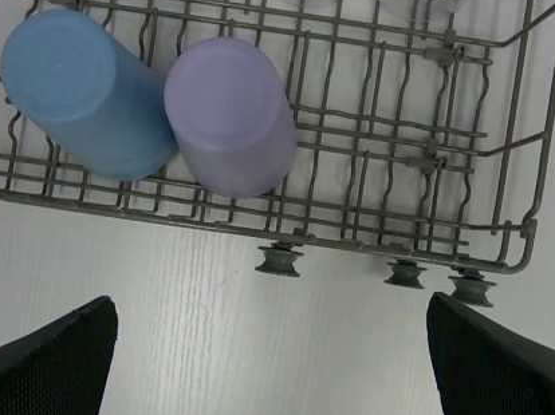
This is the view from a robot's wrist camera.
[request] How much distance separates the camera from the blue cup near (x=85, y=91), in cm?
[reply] 26.5 cm, roughly.
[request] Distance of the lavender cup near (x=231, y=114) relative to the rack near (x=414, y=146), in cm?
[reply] 19.0 cm or so.
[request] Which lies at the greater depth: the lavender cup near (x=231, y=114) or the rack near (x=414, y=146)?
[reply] That would be the rack.
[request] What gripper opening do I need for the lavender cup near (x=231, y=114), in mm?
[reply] I'd say 60 mm.
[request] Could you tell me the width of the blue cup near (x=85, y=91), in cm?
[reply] 6.4 cm or so.
